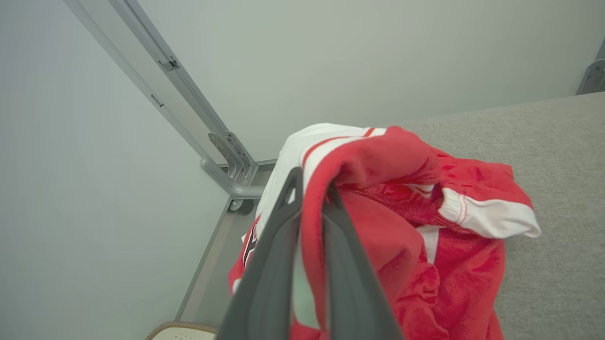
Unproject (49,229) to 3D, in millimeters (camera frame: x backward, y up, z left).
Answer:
(-360, -112, 421)

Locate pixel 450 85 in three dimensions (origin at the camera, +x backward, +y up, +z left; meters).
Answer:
(-0.543, 0.182, -0.350)

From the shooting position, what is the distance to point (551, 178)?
0.211 meters

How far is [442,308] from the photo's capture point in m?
0.166

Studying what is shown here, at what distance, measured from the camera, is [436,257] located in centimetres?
18.2

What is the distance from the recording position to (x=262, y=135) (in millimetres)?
784

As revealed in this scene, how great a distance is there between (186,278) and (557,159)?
0.741 m

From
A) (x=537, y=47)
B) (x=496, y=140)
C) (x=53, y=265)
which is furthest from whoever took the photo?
(x=537, y=47)

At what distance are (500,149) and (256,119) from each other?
2.037ft

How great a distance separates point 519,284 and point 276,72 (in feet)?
1.964

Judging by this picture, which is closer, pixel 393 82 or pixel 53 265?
pixel 53 265

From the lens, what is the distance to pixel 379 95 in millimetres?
599

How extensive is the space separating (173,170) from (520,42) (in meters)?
0.828

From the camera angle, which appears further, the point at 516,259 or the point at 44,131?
the point at 44,131

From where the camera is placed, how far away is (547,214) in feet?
0.629

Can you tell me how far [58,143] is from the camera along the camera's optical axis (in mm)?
379

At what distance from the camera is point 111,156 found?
45.7cm

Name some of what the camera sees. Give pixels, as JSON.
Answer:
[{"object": "red-and-white garment", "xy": [425, 227]}]
